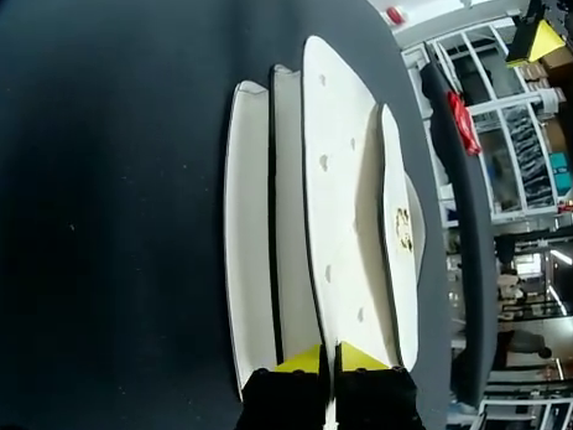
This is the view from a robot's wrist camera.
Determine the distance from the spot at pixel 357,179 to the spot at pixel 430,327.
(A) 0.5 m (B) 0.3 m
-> B
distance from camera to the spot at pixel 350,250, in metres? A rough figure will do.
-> 0.1 m
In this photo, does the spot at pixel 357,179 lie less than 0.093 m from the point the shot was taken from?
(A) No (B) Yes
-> A
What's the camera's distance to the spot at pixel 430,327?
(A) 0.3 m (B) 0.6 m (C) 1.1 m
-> A
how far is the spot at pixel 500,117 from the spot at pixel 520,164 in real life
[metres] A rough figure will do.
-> 0.5 m
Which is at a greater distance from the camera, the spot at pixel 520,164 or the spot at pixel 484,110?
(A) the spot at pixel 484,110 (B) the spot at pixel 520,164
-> A
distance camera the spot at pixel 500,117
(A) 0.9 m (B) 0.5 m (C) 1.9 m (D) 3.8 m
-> C
